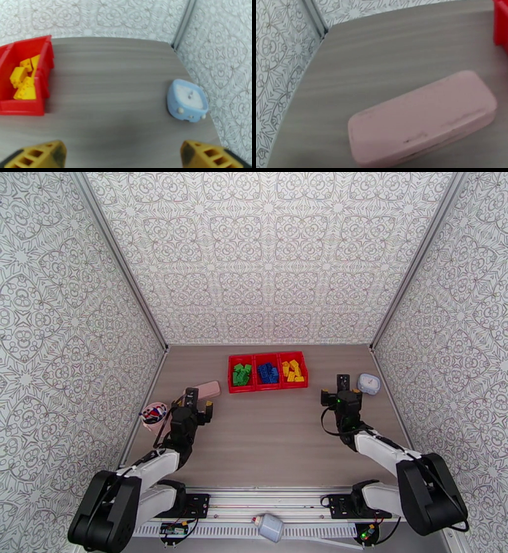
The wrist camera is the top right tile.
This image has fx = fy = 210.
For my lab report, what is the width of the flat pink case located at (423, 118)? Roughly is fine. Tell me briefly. 3in or so.
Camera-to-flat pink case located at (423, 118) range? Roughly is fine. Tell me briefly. 8in from the camera.
